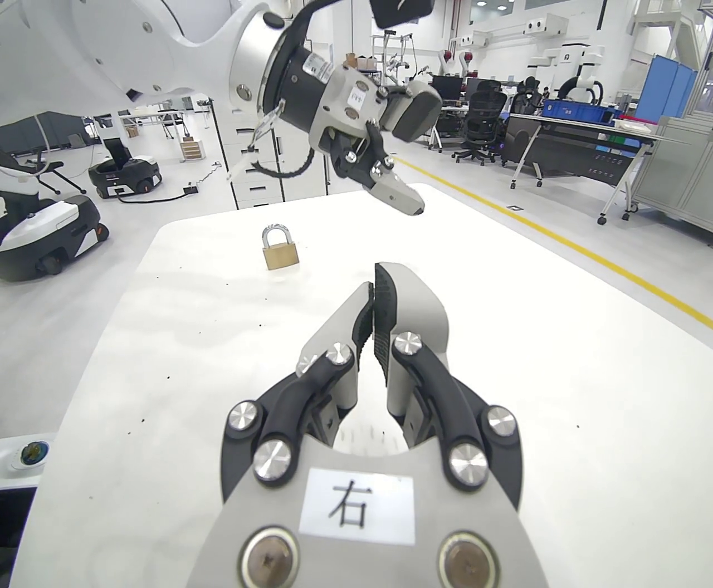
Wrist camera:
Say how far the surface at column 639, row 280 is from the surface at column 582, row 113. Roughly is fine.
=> Straight line: 1.6 meters.
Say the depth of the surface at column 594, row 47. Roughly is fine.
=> Close to 2.7 meters.
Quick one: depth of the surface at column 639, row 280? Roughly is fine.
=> Its depth is about 1.4 meters.
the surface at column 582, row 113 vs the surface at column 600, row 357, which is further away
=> The farther one is the surface at column 582, row 113.
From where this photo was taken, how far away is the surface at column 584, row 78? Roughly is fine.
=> Close to 2.7 meters.
